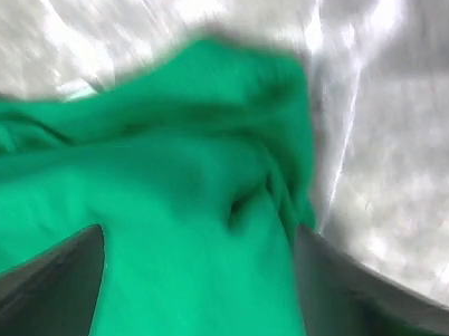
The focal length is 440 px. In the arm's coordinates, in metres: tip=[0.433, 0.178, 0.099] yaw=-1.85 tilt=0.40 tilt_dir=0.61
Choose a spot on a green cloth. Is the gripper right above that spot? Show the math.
Green cloth: pixel (188, 160)
Where the gripper would land: (236, 162)
Error right in the picture ≈ -0.021 m
Error up in the picture ≈ -0.001 m
Picture right, in the arm's axes = (cos(yaw), sin(yaw)) = (cos(-1.85), sin(-1.85)) = (-0.276, -0.961)
Picture up, in the arm's axes = (-sin(yaw), cos(yaw)) = (0.961, -0.276)
Move = error right × picture right + error up × picture up = -0.021 × (-0.276, -0.961) + (-0.001) × (0.961, -0.276) = (0.005, 0.020) m
New position = tip + move = (0.433, 0.178) + (0.005, 0.020) = (0.438, 0.198) m
Length of the move = √(0.005² + 0.020²) = 0.021 m
Lined up (within 0.02 m)? 0.021 ≥ 0.02, so no
